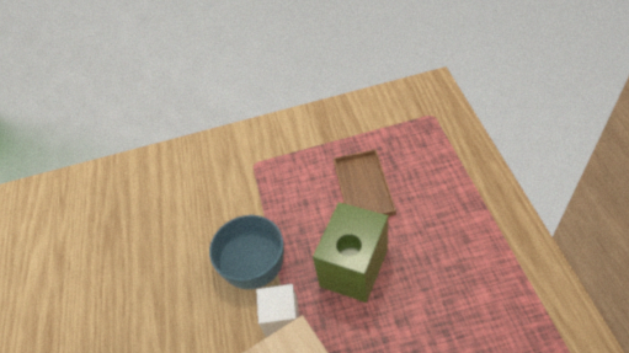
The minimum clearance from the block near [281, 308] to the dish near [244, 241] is 1.5 centimeters.
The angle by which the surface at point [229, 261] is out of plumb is 90°.
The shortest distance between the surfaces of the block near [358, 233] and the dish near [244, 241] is 4.2 centimeters.
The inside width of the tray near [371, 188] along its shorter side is 4.9 centimeters.
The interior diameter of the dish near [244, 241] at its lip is 7.6 centimeters.
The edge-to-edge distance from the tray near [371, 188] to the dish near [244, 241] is 7.7 centimeters.
